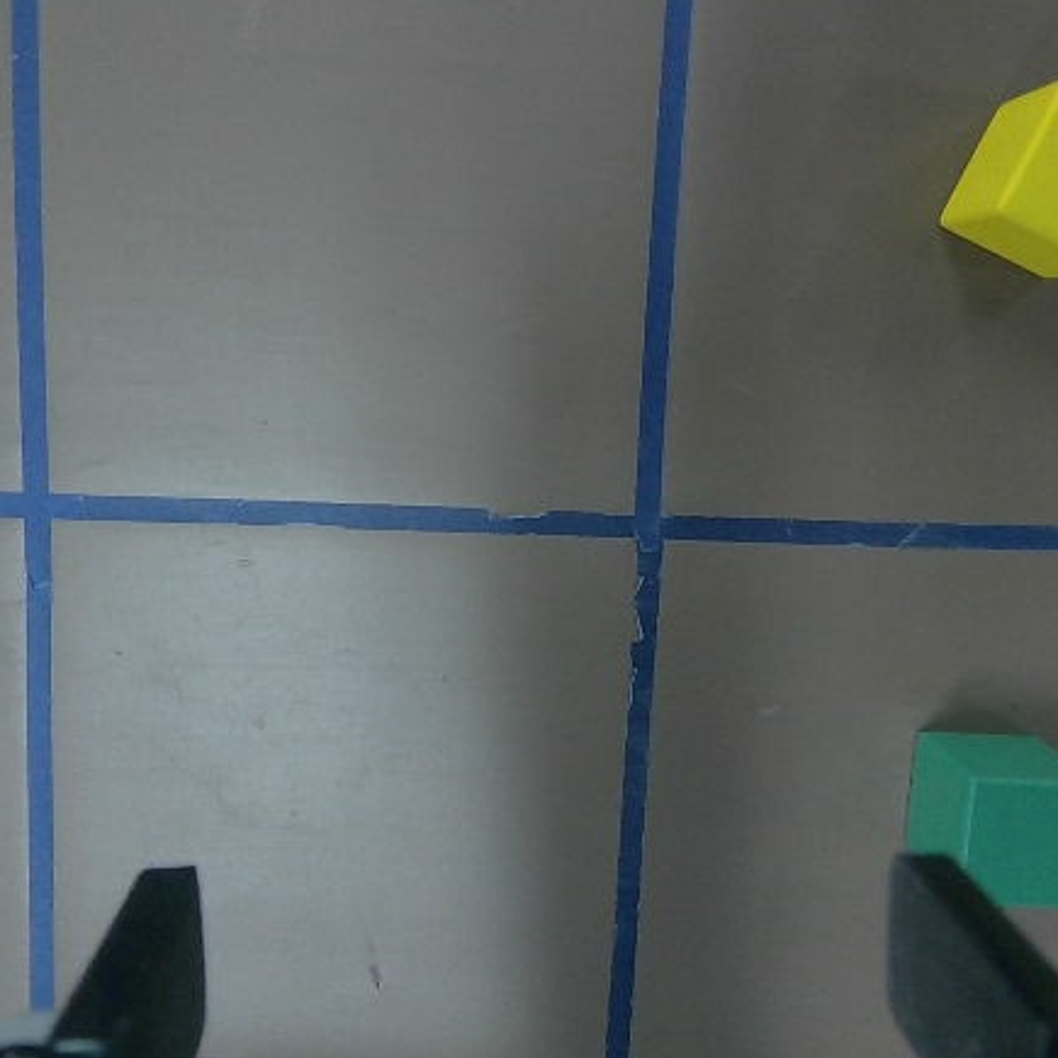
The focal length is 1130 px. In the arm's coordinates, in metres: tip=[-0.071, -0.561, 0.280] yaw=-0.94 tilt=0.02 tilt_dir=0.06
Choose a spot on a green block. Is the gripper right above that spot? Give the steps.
Green block: pixel (995, 803)
Where the gripper would land: (477, 558)
Gap right in the picture ≈ 0.186 m
Gap up in the picture ≈ -0.088 m
Picture right, in the arm's axes = (cos(yaw), sin(yaw)) = (cos(-0.94), sin(-0.94)) = (0.590, -0.808)
Picture up, in the arm's axes = (-sin(yaw), cos(yaw)) = (0.808, 0.590)
Move = gap right × picture right + gap up × picture up = 0.186 × (0.590, -0.808) + (-0.088) × (0.808, 0.590) = (0.039, -0.202) m
Goal = tip + move = (-0.071, -0.561) + (0.039, -0.202) = (-0.032, -0.763) m
Distance to move = √(0.039² + (-0.202)²) = 0.206 m
Lined up (within 0.02 m)? 0.206 ≥ 0.02, so no
